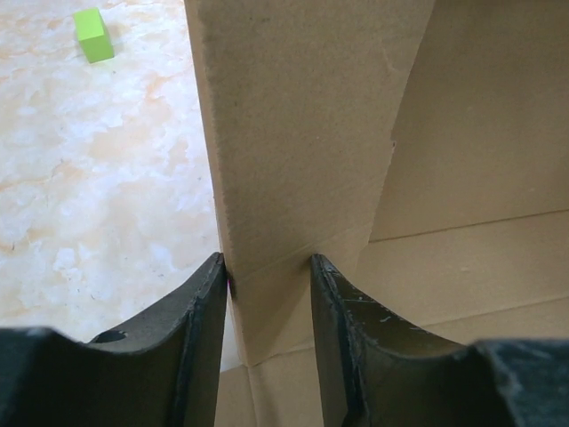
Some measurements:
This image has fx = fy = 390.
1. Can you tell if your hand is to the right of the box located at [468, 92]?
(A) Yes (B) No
B
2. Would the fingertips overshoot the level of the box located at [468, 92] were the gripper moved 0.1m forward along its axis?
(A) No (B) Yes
B
